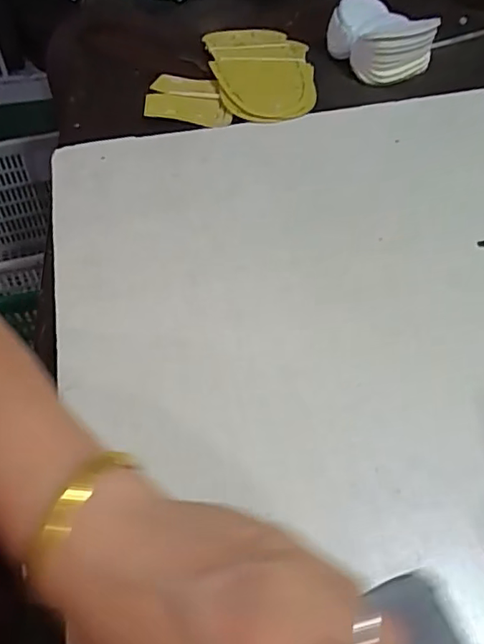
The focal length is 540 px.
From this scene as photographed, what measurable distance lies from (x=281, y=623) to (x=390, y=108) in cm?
48.1

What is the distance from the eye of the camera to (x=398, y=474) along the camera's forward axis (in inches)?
11.28

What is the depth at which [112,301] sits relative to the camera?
14.25 inches

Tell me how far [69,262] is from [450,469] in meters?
0.279

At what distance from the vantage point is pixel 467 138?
0.488 m

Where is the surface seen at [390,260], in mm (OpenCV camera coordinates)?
(107, -44, 391)

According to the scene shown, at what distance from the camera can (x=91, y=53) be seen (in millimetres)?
629

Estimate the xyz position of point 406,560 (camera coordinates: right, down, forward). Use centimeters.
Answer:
(7.8, 11.3, 25.8)

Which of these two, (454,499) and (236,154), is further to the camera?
(236,154)

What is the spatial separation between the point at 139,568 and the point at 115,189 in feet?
1.083

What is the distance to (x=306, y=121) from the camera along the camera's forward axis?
0.512 meters

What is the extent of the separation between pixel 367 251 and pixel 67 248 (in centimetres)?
22.0

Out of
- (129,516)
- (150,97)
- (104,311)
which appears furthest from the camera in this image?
(150,97)

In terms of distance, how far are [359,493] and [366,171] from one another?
28.6cm

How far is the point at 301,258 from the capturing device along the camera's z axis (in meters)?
0.396

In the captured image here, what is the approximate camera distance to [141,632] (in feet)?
0.579

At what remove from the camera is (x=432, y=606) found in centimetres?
24.5

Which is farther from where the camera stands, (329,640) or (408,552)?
(408,552)

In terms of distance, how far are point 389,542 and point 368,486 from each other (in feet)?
0.094

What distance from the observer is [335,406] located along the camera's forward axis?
31.1 cm

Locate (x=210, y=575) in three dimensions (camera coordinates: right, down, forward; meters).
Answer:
(-0.011, 0.086, 0.184)

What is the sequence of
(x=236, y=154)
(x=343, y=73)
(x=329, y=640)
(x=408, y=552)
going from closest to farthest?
(x=329, y=640)
(x=408, y=552)
(x=236, y=154)
(x=343, y=73)

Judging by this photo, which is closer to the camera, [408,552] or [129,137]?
[408,552]
